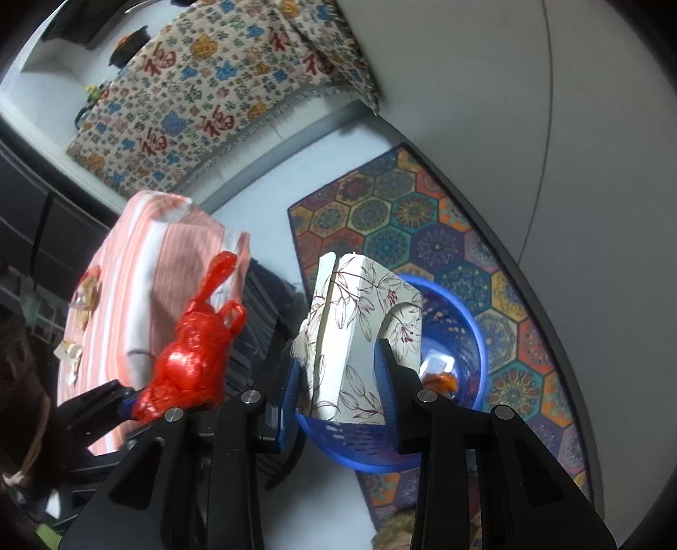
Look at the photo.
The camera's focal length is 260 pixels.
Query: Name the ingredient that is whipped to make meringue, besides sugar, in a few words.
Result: Egg whites
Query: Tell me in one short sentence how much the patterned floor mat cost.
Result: I can't tell its price from the photo.
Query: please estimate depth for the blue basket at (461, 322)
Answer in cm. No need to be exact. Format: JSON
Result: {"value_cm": 30}
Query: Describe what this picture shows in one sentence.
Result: A black gripper holds a white item with a leafy pattern over a blue plastic basket, with a colorful hexagon-patterned mat on the floor and a tied red plastic bag off to the left.
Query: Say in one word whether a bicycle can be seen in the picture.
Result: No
